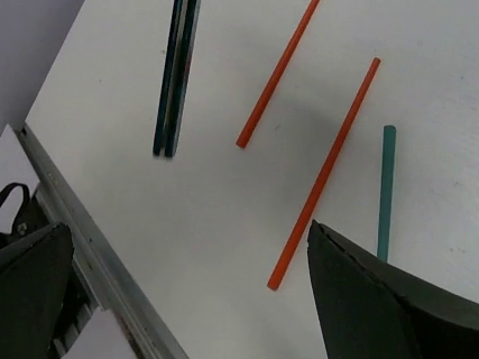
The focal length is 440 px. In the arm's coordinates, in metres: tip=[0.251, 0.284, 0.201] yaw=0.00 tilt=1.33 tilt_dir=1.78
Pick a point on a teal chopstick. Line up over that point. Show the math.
Teal chopstick: pixel (390, 132)
Spot straight below the gripper: (387, 290)
Error right in the image ~ 0.019 m
Error up in the image ~ 0.104 m
Image right, in the arm's axes = (cos(yaw), sin(yaw)) = (cos(0.00), sin(0.00)) = (1.000, 0.000)
Image up, in the arm's axes = (-sin(yaw), cos(yaw)) = (0.000, 1.000)
Move = error right * image right + error up * image up = 0.019 * (1.000, 0.000) + 0.104 * (0.000, 1.000) = (0.019, 0.104) m
Target = tip + move = (0.251, 0.284) + (0.019, 0.104) = (0.270, 0.388) m
Distance to move = sqrt(0.019**2 + 0.104**2) = 0.106 m
Already lined up (within 0.02 m)? 0.106 >= 0.02, so no
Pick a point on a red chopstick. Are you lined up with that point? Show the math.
Red chopstick: pixel (281, 268)
Spot straight below the gripper: (387, 290)
Error right in the image ~ -0.077 m
Error up in the image ~ 0.024 m
Image right, in the arm's axes = (cos(yaw), sin(yaw)) = (cos(0.00), sin(0.00)) = (1.000, 0.000)
Image up, in the arm's axes = (-sin(yaw), cos(yaw)) = (0.000, 1.000)
Move = error right * image right + error up * image up = -0.077 * (1.000, 0.000) + 0.024 * (0.000, 1.000) = (-0.077, 0.024) m
Target = tip + move = (0.251, 0.284) + (-0.077, 0.024) = (0.174, 0.308) m
Distance to move = sqrt((-0.077)**2 + 0.024**2) = 0.081 m
Lined up (within 0.02 m)? 0.081 >= 0.02, so no
